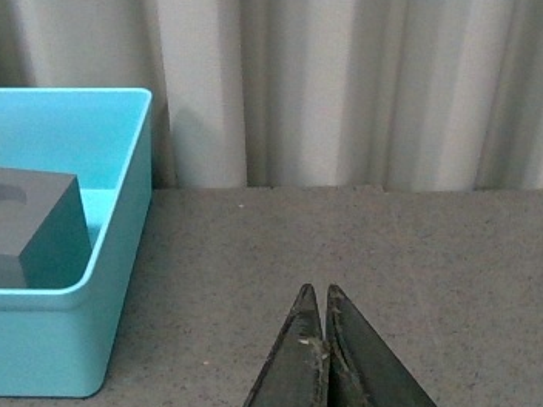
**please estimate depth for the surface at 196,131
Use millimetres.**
544mm or so.

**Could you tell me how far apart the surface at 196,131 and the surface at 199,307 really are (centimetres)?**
Roughly 17.0cm.

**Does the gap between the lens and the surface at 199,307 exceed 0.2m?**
yep

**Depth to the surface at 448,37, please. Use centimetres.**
The camera is 51.3cm from the surface at 448,37.

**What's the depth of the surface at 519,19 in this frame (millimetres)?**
Estimated at 510mm.

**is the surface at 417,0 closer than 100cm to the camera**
yep

